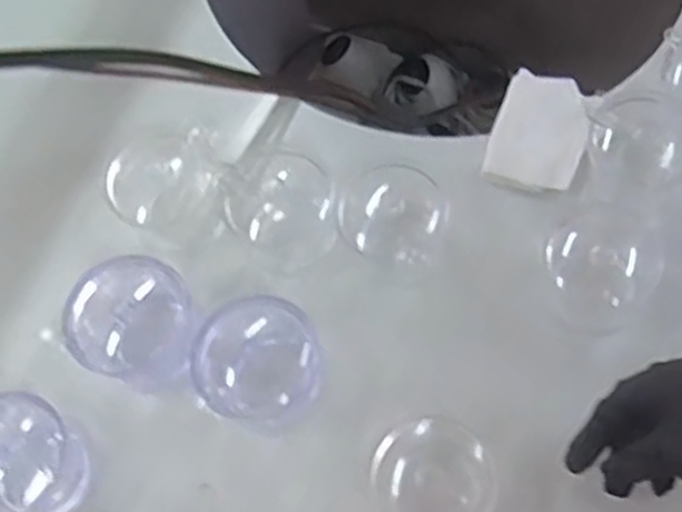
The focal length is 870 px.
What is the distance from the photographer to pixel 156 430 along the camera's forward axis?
26.00 inches

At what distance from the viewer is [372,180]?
0.661 m

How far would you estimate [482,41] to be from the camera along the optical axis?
1.415 m

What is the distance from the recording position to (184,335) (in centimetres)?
65.1

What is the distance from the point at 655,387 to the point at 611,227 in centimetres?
15.1

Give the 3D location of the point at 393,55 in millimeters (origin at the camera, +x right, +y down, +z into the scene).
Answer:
(92, -350, 1510)

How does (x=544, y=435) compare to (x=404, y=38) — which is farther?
(x=404, y=38)

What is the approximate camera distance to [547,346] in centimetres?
62.5

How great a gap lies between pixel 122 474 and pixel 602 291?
1.202 feet

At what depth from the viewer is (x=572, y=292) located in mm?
615

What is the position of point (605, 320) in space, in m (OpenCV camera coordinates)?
(0.190, 0.047, 0.610)

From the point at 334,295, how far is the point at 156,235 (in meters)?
0.143

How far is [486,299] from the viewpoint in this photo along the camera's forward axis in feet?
2.075

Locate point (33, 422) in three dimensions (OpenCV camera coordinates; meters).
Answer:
(-0.200, 0.109, 0.613)

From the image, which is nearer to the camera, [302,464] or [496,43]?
[302,464]

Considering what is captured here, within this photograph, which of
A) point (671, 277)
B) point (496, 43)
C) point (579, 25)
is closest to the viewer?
point (671, 277)

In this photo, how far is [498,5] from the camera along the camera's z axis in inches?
52.38

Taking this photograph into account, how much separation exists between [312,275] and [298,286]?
0.042ft

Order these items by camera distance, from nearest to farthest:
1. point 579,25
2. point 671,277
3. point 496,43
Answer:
1. point 671,277
2. point 579,25
3. point 496,43

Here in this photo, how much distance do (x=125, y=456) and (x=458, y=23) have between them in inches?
38.51

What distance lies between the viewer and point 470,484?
0.580 metres

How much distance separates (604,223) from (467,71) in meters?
0.882

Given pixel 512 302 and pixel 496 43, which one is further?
pixel 496 43
